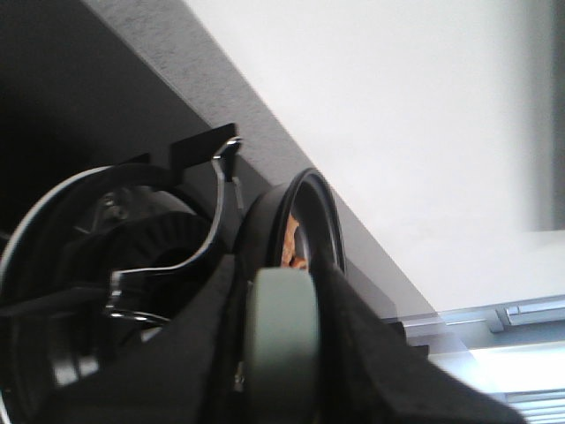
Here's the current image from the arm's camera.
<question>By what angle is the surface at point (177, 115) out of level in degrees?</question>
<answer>0 deg</answer>
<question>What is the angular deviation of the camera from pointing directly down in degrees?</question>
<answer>65 deg</answer>
